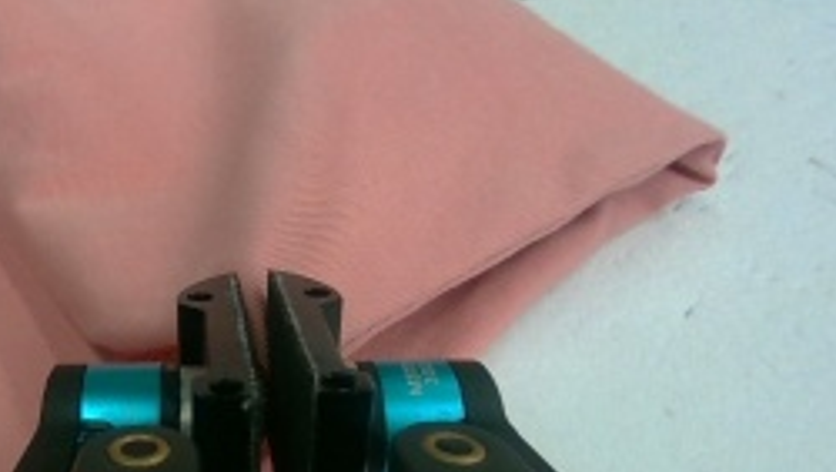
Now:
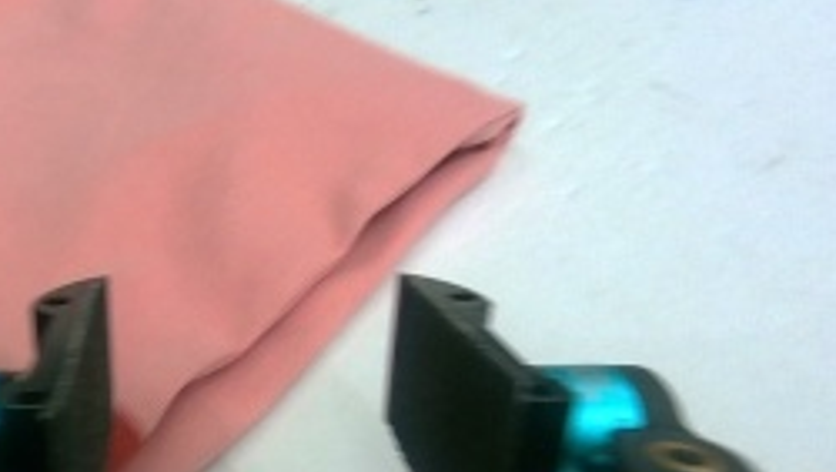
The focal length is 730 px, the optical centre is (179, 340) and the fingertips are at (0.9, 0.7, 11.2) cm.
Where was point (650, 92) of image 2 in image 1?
[808, 169]
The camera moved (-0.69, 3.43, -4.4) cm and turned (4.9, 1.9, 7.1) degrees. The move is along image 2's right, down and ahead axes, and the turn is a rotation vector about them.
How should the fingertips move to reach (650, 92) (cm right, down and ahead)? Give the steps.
Same point in image 1: (808, 169)
Lens distortion: small
With the camera's turn undone = (808, 169) rotated by (-4.9, -1.9, -7.1) degrees = (734, 166)
Shift in x = 734 − 650 = 84 px
Pixels from centre = 734 − 179 = 555 px
Depth = (focal length × move right − pixels from centre × move ahead) ÷ shift = (730 × (-0.69) − 555 × (-4.4)) ÷ 84 = (-503.7 − (-2442)) ÷ 84 = 1938.3 ÷ 84 = 23.1 cm
Right of the camera ≈ 15.1 cm
Down from the camera ≈ -8.0 cm
Offset = (right, down, depth) − fingertips = (15.1, -8.0, 23.1) − (0.9, 0.7, 11.2) = (14.2, -8.7, 11.9) cm
Is that point where the fingertips would close? no
